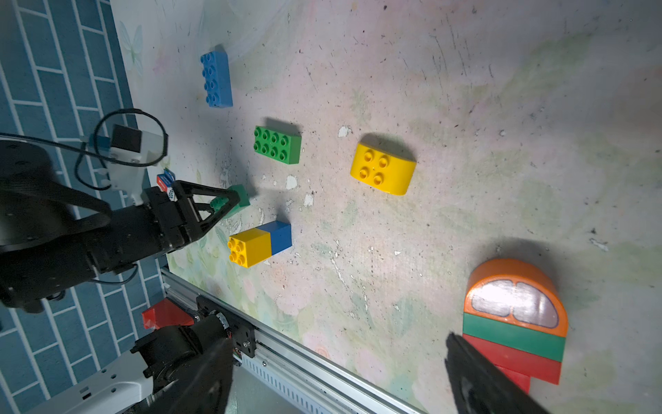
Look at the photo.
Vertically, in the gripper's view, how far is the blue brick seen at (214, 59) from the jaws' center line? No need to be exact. Approximately 12 centimetres up.
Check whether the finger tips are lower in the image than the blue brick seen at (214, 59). Yes.
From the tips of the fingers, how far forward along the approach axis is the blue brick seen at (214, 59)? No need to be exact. 31 centimetres in the pointing direction.
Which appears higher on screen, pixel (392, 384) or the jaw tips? The jaw tips are higher in the photo.
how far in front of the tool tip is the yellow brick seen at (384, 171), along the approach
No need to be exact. Something like 15 centimetres.
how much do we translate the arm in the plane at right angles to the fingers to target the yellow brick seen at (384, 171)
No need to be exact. Shift it 5 centimetres to the right and 2 centimetres up.
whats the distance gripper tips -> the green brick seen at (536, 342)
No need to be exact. I'd put it at 17 centimetres.
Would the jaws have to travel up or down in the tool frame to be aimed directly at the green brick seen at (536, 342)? In the gripper's frame, the vertical direction toward the green brick seen at (536, 342) is down.
